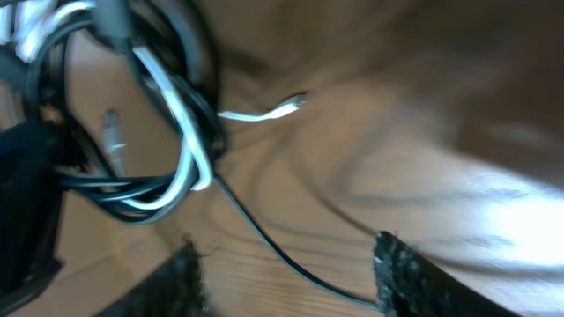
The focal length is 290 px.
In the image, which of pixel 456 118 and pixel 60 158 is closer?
pixel 456 118

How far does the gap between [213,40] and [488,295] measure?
218 millimetres

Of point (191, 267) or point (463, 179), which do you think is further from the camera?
point (463, 179)

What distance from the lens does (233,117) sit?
0.219 meters

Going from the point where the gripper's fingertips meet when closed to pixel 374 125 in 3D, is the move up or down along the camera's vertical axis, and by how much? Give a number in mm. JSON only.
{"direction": "up", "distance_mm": 50}

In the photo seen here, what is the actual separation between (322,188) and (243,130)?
0.077m

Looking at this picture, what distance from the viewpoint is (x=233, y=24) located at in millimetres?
187

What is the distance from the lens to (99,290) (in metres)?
0.817

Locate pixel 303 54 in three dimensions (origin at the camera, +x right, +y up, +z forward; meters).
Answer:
(0.013, 0.056, 0.154)

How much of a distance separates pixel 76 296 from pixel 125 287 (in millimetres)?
122

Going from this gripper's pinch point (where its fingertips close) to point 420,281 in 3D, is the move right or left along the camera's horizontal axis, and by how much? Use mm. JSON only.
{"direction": "right", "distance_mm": 31}

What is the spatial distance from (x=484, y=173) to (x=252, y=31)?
0.473 ft

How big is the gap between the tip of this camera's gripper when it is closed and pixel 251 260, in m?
0.187

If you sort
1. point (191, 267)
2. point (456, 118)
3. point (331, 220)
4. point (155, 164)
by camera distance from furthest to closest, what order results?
point (155, 164) > point (331, 220) > point (456, 118) > point (191, 267)

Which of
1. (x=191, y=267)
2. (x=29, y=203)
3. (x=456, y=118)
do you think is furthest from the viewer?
(x=29, y=203)

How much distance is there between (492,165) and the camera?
107mm

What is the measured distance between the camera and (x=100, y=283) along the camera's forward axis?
32.33 inches

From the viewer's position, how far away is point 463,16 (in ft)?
0.327

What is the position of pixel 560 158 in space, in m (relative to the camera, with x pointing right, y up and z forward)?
(0.092, 0.000, 0.093)

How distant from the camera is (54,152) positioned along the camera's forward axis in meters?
0.138

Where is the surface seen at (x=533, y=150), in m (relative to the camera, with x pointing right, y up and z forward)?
(0.087, 0.002, 0.097)

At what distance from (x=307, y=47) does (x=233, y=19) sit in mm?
64

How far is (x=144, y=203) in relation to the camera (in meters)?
0.145

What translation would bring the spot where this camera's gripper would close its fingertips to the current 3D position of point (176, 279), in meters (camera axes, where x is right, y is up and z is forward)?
(-0.028, 0.001, -0.017)

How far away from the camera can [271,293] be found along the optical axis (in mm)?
261

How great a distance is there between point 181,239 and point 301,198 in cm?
27.4

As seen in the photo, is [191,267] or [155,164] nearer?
[191,267]
